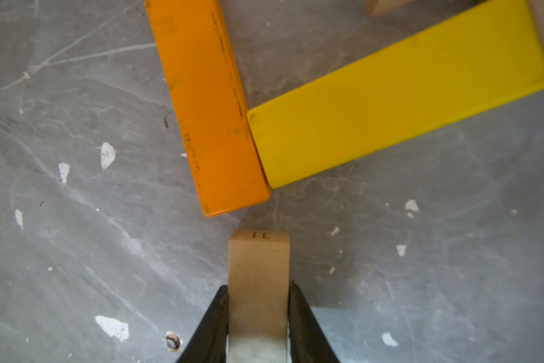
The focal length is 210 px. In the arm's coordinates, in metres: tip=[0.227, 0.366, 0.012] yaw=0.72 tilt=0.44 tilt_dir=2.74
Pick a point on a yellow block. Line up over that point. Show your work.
Yellow block: pixel (472, 63)
Where the gripper would land: (256, 297)
Offset right in the picture ≈ 0.072 m
Offset up in the picture ≈ 0.086 m
Picture right, in the arm's axes = (cos(yaw), sin(yaw)) = (cos(0.72), sin(0.72)) = (0.752, 0.659)
Picture up, in the arm's axes = (-sin(yaw), cos(yaw)) = (-0.659, 0.752)
Move = offset right * picture right + offset up * picture up = 0.072 * (0.752, 0.659) + 0.086 * (-0.659, 0.752) = (-0.003, 0.112) m
Goal = tip + move = (0.227, 0.366) + (-0.003, 0.112) = (0.224, 0.478) m
Distance to move = sqrt((-0.003)^2 + 0.112^2) = 0.112 m
Lined up before moving (within 0.02 m)? 0.112 >= 0.02, so no
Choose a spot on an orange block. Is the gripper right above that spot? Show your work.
Orange block: pixel (185, 15)
Where the gripper would land: (256, 297)
Offset right in the picture ≈ -0.026 m
Offset up in the picture ≈ 0.111 m
Picture right, in the arm's axes = (cos(yaw), sin(yaw)) = (cos(0.72), sin(0.72)) = (0.752, 0.659)
Picture up, in the arm's axes = (-sin(yaw), cos(yaw)) = (-0.659, 0.752)
Move = offset right * picture right + offset up * picture up = -0.026 * (0.752, 0.659) + 0.111 * (-0.659, 0.752) = (-0.093, 0.066) m
Goal = tip + move = (0.227, 0.366) + (-0.093, 0.066) = (0.134, 0.432) m
Distance to move = sqrt((-0.093)^2 + 0.066^2) = 0.114 m
Lined up (within 0.02 m)? 0.114 >= 0.02, so no
